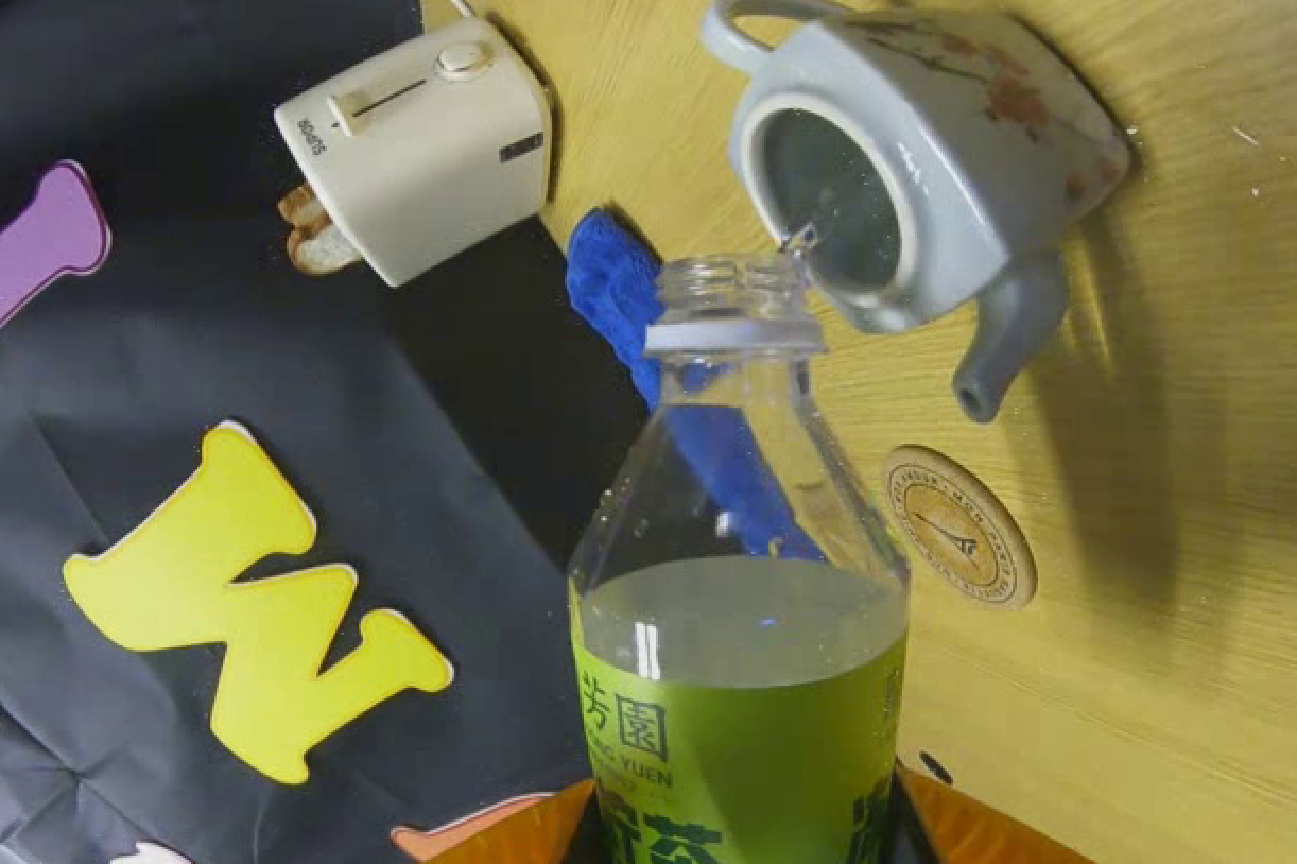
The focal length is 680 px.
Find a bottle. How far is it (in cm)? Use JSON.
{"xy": [739, 580], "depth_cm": 9.4}
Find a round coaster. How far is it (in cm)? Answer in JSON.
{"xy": [956, 521], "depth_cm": 30.9}
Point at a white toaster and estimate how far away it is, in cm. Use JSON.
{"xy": [419, 139], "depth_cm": 30.1}
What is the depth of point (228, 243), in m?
0.436
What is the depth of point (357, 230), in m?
0.330
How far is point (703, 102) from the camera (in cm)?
23.7
